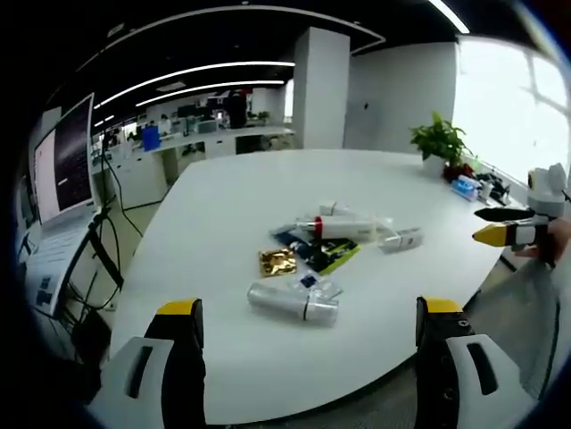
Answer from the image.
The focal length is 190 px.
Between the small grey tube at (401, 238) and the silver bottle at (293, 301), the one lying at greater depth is the small grey tube.
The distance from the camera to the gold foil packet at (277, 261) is 32 cm.
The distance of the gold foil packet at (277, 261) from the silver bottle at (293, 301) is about 11 cm.
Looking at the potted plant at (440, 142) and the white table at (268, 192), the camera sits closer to the white table.
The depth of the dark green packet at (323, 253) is 34 cm.
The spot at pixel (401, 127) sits 231 cm from the camera.
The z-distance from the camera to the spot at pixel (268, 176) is 70 cm.
